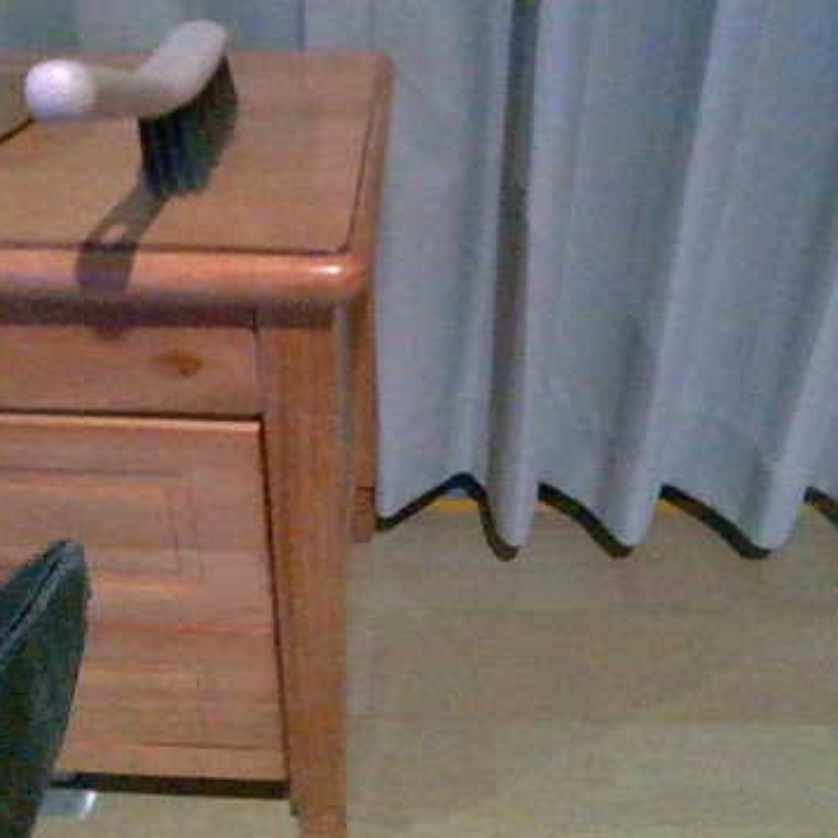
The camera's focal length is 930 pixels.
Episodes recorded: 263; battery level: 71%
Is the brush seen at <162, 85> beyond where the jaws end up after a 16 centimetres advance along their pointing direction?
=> Yep.
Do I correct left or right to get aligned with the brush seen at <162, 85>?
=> Left!
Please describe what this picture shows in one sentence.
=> A brush with a pale handle and dark bristles rests on a wooden cabinet beside a long, pale blue-grey curtain that hangs above a light-coloured floor.
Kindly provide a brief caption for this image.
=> Brush on a wooden cabinet beside a curtain
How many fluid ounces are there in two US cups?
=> 16 US fluid ounces
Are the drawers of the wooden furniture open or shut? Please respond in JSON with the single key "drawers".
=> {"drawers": "shut"}
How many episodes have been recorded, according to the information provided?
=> A total of 263 episodes have been recorded.
